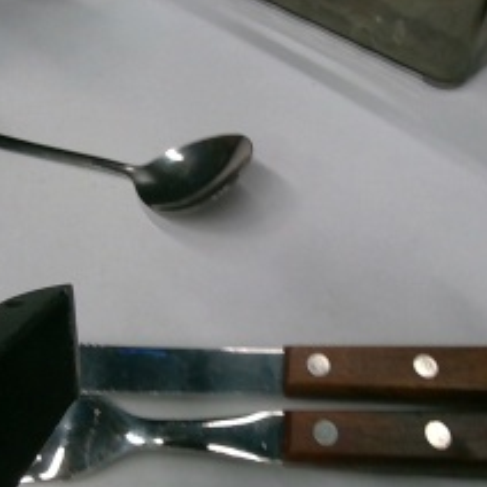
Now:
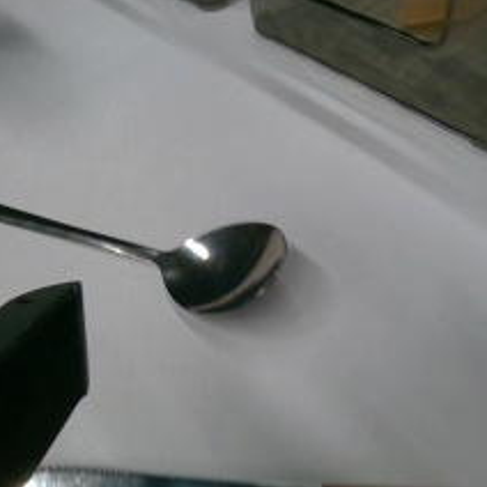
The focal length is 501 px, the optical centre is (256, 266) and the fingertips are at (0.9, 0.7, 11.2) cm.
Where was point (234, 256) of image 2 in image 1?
[203, 161]
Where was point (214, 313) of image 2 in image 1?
[182, 209]
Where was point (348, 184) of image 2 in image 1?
[309, 112]
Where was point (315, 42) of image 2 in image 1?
out of view
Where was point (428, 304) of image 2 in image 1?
[380, 207]
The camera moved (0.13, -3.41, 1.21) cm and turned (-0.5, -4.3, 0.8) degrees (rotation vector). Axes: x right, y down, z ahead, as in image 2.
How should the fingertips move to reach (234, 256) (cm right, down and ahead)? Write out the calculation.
In image 1: (203, 161)
Lens distortion: small
Without the rotation = (203, 161) rotated by (0.5, 4.3, -0.8) degrees = (239, 157)
Parallax in y = 157 - 256 = -99 px
Pixels from centre = 157 - 266 = -109 px
Depth = (focal length × move down - pixels from centre × move ahead) / parallax = (501 × (-3.41) - (-109) × 1.21) / (-99) = (-1708.41 - (-131.89)) / (-99) = -1576.52 / (-99) = 15.9 cm
Right of the camera = (x - centre x) × depth / focal length = (234 - 256) × 15.9 / 501 = -0.7 cm
Down from the camera = (y - centre y) × depth / focal length = (256 - 266) × 15.9 / 501 = -0.3 cm
Offset = (right, down, depth) - fingertips = (-0.7, -0.3, 15.9) - (0.9, 0.7, 11.2) = (-1.6, -1.0, 4.7) cm
Between the fingers? no
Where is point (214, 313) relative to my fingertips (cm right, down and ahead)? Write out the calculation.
In image 1: (182, 209)
Lens distortion: small
Without the rotation = (182, 209) rotated by (0.5, 4.3, -0.8) degrees = (219, 206)
Parallax in y = 206 - 313 = -107 px
Pixels from centre = 206 - 266 = -60 px
Depth = (focal length × move down - pixels from centre × move ahead) / parallax = (501 × (-3.41) - (-60) × 1.21) / (-107) = (-1708.41 - (-72.6)) / (-107) = -1635.81 / (-107) = 15.3 cm
Right of the camera = (x - centre x) × depth / focal length = (214 - 256) × 15.3 / 501 = -1.3 cm
Down from the camera = (y - centre y) × depth / focal length = (313 - 266) × 15.3 / 501 = 1.4 cm
Offset = (right, down, depth) - fingertips = (-1.3, 1.4, 15.3) - (0.9, 0.7, 11.2) = (-2.2, 0.7, 4.1) cm
Between the fingers? no
